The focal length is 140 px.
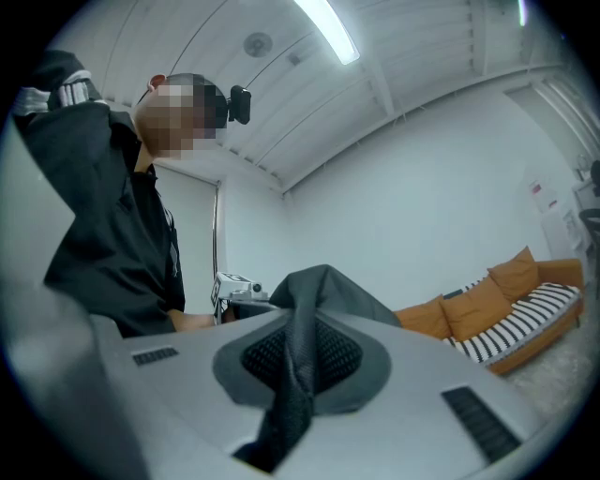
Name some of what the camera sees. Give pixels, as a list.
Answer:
- webbing [297,360]

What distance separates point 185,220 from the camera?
1.078 meters

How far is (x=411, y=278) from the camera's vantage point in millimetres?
1046

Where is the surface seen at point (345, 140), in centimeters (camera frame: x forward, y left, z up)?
(146.2, -52.6, 119.1)

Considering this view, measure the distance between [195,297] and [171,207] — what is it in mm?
825

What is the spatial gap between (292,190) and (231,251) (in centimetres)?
133.0

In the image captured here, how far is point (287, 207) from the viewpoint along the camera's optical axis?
80.48 inches

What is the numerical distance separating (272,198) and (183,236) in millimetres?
1178

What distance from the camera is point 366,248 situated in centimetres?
134.5

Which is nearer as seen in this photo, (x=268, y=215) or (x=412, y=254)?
(x=412, y=254)

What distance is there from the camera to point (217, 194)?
141.5 centimetres

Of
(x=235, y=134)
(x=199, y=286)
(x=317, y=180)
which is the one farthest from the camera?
(x=317, y=180)

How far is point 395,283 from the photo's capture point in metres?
1.127

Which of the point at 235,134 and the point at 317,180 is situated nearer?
the point at 235,134

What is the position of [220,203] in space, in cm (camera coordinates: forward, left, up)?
(132.1, 83.3, 36.3)

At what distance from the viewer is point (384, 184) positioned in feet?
4.304

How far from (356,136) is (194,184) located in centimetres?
189.4

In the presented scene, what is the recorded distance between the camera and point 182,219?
105.8cm
